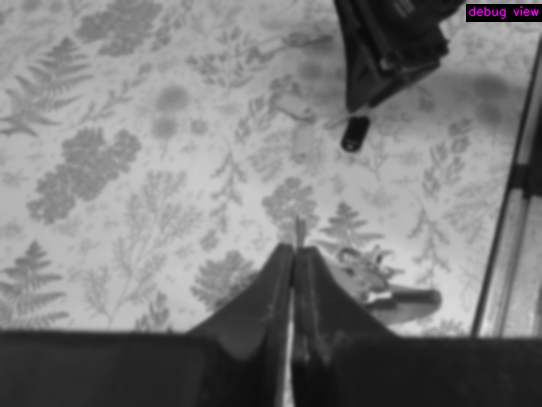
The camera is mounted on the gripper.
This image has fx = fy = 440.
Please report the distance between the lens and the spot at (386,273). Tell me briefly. I'd say 38.8 centimetres.
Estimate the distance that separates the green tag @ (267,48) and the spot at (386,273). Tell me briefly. Around 30.6 centimetres.
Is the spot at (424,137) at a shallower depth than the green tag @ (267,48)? yes
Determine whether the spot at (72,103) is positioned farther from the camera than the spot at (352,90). yes
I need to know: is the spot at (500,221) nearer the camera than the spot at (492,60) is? yes
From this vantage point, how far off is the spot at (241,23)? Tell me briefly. About 55.8 centimetres from the camera.
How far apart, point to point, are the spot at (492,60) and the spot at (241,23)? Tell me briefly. 30.5 centimetres or so.
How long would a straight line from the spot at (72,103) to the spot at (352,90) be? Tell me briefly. My estimate is 32.2 centimetres.
